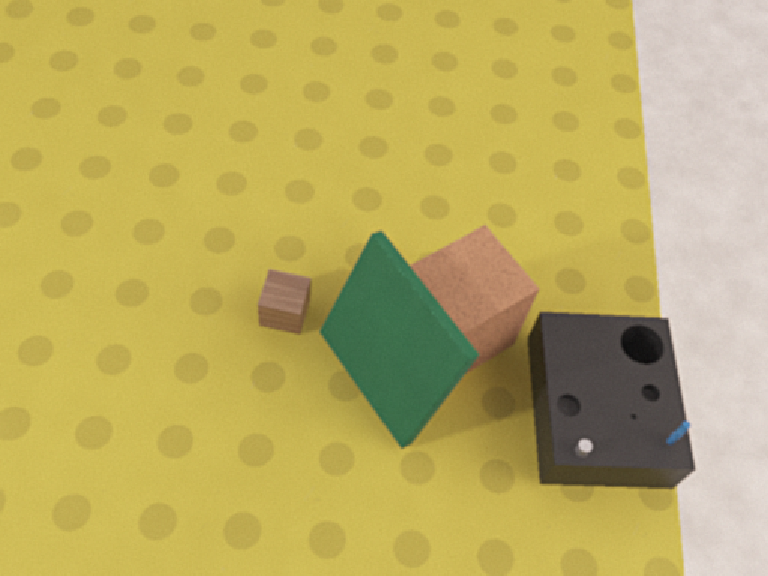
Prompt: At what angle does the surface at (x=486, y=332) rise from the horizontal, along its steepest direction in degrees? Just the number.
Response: 90

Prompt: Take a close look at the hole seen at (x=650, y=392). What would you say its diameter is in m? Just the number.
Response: 0.013

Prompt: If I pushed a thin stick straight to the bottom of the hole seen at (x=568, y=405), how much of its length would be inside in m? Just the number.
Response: 0.006

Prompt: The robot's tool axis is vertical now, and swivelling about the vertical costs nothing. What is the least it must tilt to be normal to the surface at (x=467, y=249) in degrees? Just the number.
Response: 0

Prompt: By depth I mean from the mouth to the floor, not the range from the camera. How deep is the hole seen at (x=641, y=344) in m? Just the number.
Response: 0.031

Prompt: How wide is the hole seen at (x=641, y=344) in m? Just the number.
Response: 0.031

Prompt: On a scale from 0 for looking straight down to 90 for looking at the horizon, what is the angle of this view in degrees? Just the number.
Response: 31

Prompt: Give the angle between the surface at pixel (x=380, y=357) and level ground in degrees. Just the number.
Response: 69

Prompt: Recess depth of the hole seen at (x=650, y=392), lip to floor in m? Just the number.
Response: 0.007

